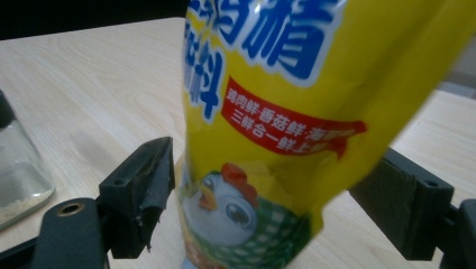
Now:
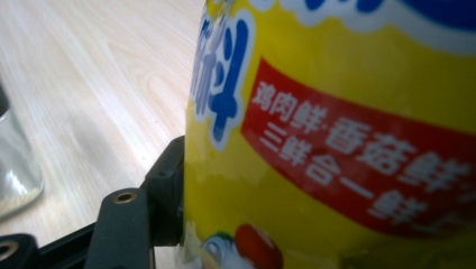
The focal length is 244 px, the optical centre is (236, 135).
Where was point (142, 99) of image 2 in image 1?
[131, 112]
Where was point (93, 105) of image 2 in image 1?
[90, 124]
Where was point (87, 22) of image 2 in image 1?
[76, 64]
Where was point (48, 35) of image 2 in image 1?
[45, 80]
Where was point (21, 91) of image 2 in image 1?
[28, 125]
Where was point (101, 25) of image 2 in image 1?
[89, 63]
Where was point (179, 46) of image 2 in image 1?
[159, 66]
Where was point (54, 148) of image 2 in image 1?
[60, 161]
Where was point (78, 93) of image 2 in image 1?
[75, 118]
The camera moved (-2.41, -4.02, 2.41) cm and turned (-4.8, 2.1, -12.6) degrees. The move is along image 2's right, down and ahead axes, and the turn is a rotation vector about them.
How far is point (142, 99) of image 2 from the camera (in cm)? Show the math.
Same point in image 1: (131, 112)
Lens distortion: small
Without the rotation = (131, 112) rotated by (4.8, -2.1, 12.6) degrees = (129, 67)
Disparity in y = 67 − 99 = -32 px
Pixels from centre = 67 − 135 = -68 px
Depth = (focal length × move down − pixels from centre × move ahead) / disparity = (244 × (-4.02) − (-68) × 2.41) / (-32) = (-980.88 − (-163.88)) / (-32) = -817 / (-32) = 25.5 cm
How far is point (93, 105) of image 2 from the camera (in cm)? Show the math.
Same point in image 1: (90, 124)
Lens distortion: small
Without the rotation = (90, 124) rotated by (4.8, -2.1, 12.6) degrees = (84, 69)
Disparity in y = 69 − 105 = -36 px
Pixels from centre = 69 − 135 = -66 px
Depth = (focal length × move down − pixels from centre × move ahead) / disparity = (244 × (-4.02) − (-66) × 2.41) / (-36) = (-980.88 − (-159.06)) / (-36) = -821.82 / (-36) = 22.8 cm
